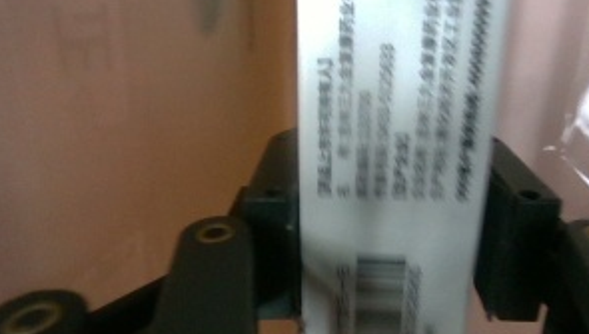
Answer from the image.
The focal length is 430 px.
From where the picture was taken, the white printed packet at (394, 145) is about 0.069 m away.
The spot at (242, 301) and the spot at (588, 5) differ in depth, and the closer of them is the spot at (242, 301).
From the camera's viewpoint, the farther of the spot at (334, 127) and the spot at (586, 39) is the spot at (586, 39).
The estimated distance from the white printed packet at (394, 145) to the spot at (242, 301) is 0.033 m.
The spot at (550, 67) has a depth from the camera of 0.136 m.
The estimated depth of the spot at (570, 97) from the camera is 0.138 m.
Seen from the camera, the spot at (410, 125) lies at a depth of 0.068 m.
